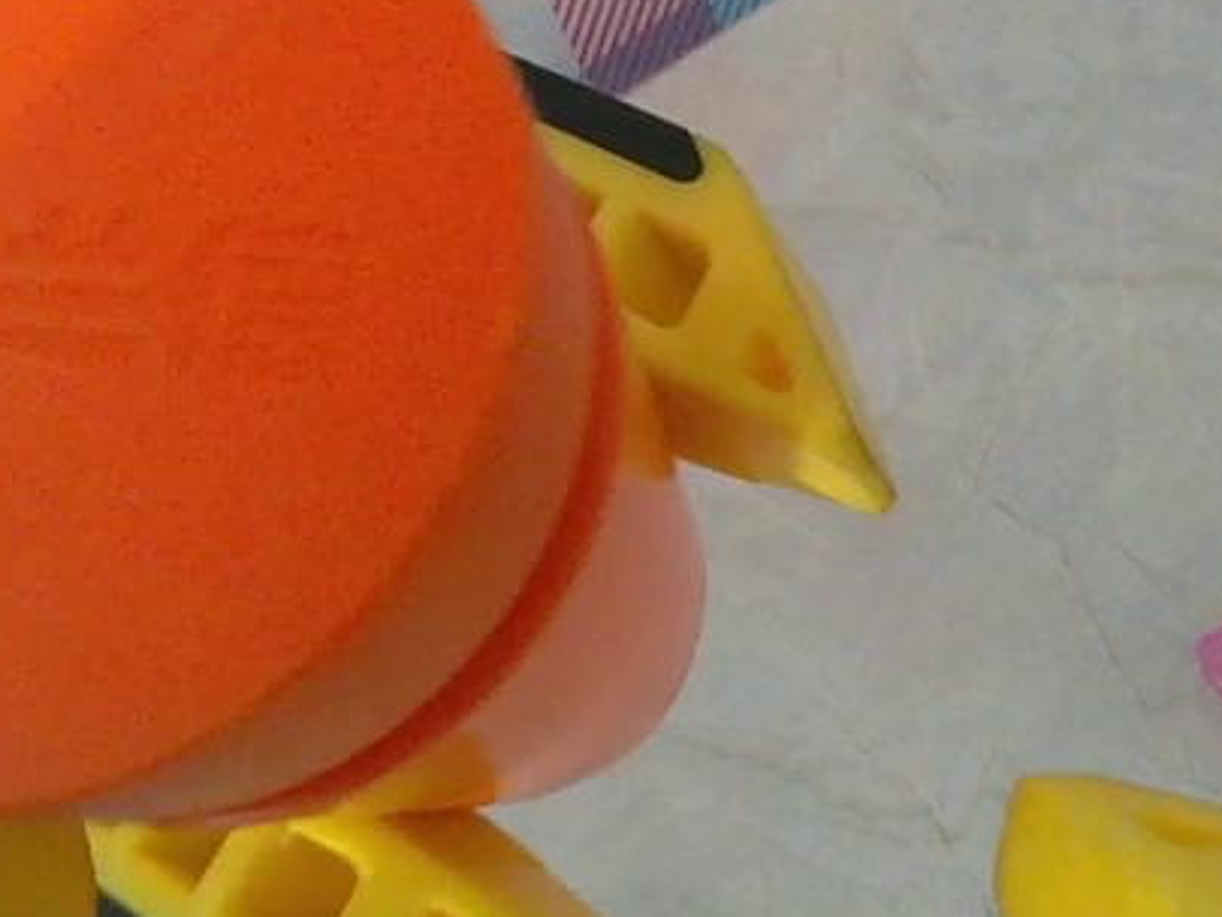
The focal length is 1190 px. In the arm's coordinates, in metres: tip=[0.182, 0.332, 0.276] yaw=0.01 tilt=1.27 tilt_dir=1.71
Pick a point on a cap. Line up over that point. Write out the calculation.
Cap: at (61, 318)
Going straight down, the gripper lands at: (548, 843)
Offset right in the image ≈ 0.000 m
Offset up in the image ≈ 0.001 m
Image right, in the arm's axes = (cos(yaw), sin(yaw)) = (cos(0.01), sin(0.01)) = (1.000, 0.010)
Image up, in the arm's axes = (-sin(yaw), cos(yaw)) = (-0.010, 1.000)
Move = offset right × image right + offset up × image up = 0.000 × (1.000, 0.010) + 0.001 × (-0.010, 1.000) = (0.000, 0.001) m
Target = tip + move = (0.182, 0.332) + (0.000, 0.001) = (0.182, 0.333) m
Length of the move = √(0.000² + 0.001²) = 0.001 m
Lined up before moving (within 0.02 m)? 0.001 < 0.02, so yes
